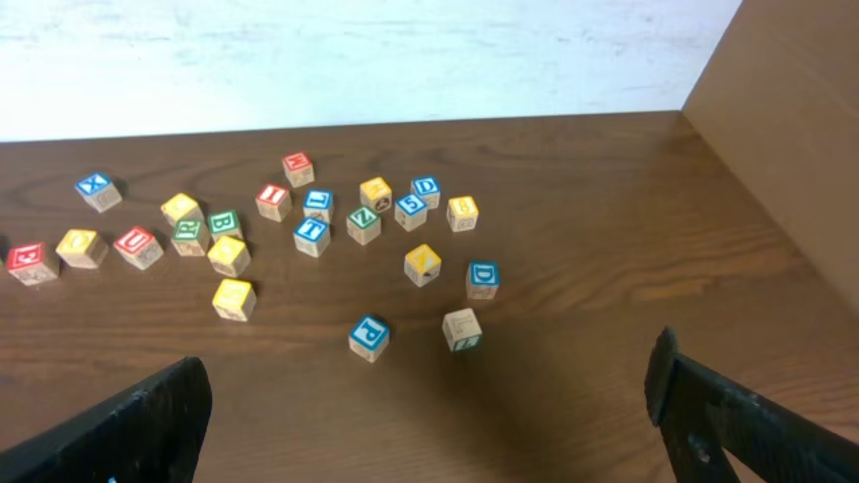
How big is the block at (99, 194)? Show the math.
Real size ~ 4.1 cm
Edges: (89, 176), (107, 208)
Apparent size = sqrt((107 - 89)**2 + (208 - 176)**2) = 37 px
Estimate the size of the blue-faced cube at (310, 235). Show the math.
Real size ~ 4.1 cm
Edges: (295, 229), (329, 243)
Apparent size = sqrt((329 - 295)**2 + (243 - 229)**2) = 37 px
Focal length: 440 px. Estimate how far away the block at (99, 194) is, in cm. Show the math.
Depth = focal length * real size / apparent size = 440 * 4.1 / 37 = 48.8 cm
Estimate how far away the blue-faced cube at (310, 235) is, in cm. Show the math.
Depth = focal length * real size / apparent size = 440 * 4.1 / 37 = 48.8 cm
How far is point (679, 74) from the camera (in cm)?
69.3
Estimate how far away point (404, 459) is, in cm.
38.7
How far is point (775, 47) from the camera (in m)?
0.581
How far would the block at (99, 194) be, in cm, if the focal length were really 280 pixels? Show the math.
Depth = focal length * real size / apparent size = 280 * 4.1 / 37 = 31.0 cm
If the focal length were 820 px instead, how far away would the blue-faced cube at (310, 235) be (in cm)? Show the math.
Depth = focal length * real size / apparent size = 820 * 4.1 / 37 = 90.9 cm
